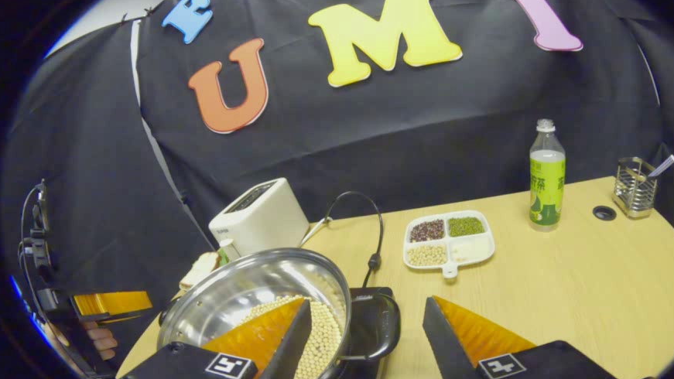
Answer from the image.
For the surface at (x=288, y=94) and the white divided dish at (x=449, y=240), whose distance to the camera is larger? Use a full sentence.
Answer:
Ranking the surface at (x=288, y=94) and the white divided dish at (x=449, y=240) by depth, the farther comes out as the surface at (x=288, y=94).
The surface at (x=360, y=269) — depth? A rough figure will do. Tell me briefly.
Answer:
The surface at (x=360, y=269) is at a depth of 0.43 metres.
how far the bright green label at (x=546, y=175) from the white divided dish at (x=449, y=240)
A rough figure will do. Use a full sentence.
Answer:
The segment joining the bright green label at (x=546, y=175) and the white divided dish at (x=449, y=240) has a length of 0.22 metres.
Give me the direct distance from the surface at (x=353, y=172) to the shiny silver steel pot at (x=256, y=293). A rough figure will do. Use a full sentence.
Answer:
Between the surface at (x=353, y=172) and the shiny silver steel pot at (x=256, y=293), the distance is 0.48 metres.
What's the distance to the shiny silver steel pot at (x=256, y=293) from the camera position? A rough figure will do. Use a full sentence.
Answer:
The shiny silver steel pot at (x=256, y=293) has a depth from the camera of 0.32 metres.
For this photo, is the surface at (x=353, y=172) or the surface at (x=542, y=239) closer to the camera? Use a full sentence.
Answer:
Weighing the surface at (x=353, y=172) against the surface at (x=542, y=239) for camera distance, the nearer is the surface at (x=542, y=239).
